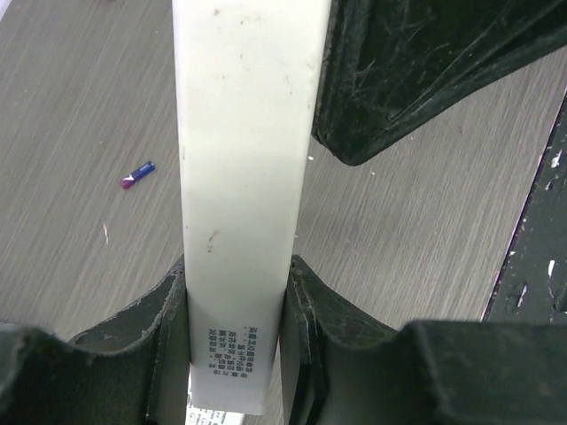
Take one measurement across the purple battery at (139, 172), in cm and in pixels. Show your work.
Actual size ≈ 4.4 cm
Edge pixels: (121, 186), (153, 163)
Apparent size = √((153 - 121)² + (186 - 163)²) = 39 px
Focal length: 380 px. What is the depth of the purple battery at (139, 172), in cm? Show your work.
Distance from the camera = focal length × actual size / apparent size = 380 × 4.4 / 39 = 42.9 cm
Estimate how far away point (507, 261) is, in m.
0.32
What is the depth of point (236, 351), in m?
0.12
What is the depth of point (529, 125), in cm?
33.9
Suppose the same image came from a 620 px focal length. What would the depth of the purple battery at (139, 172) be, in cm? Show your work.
Distance from the camera = focal length × actual size / apparent size = 620 × 4.4 / 39 = 69.9 cm
